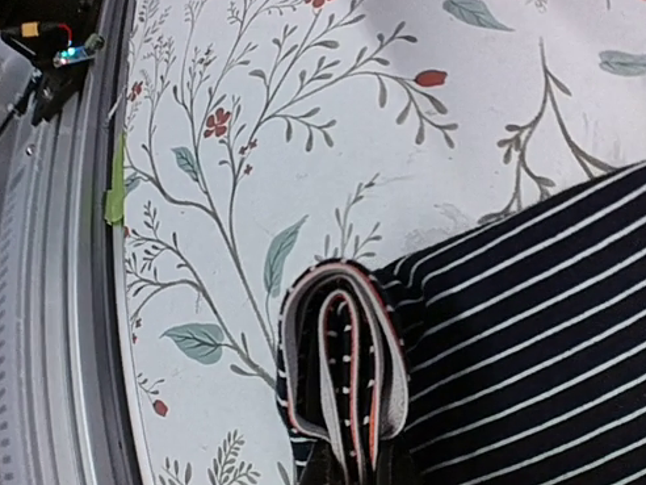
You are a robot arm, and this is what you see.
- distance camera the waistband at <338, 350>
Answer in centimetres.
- 9.2 centimetres
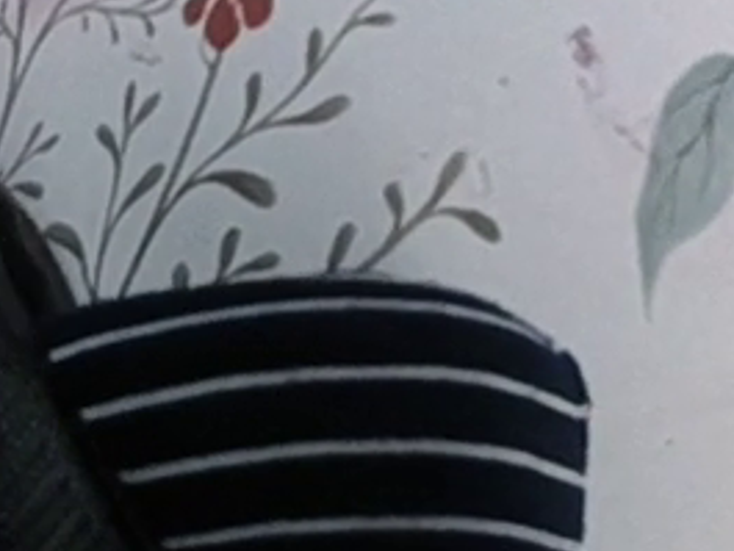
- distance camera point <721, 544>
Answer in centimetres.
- 9.2 centimetres
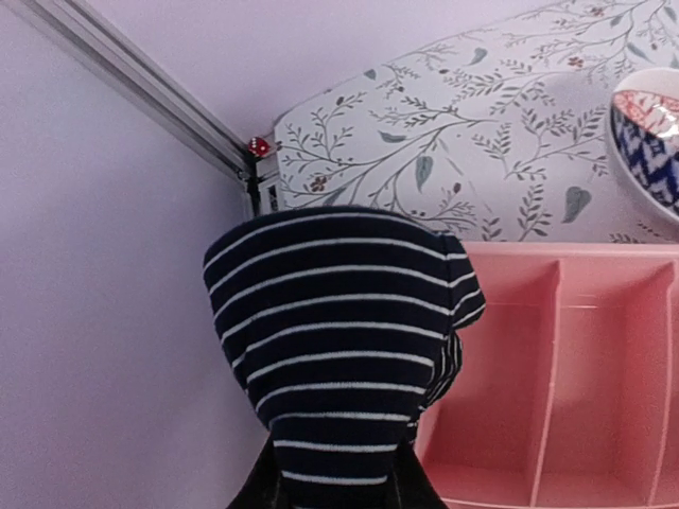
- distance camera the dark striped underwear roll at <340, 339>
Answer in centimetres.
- 6.8 centimetres
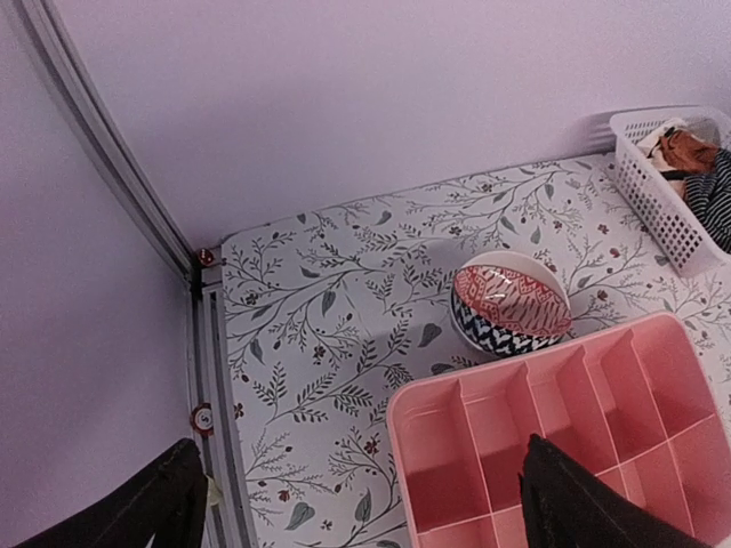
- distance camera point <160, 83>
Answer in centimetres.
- 30.7 centimetres
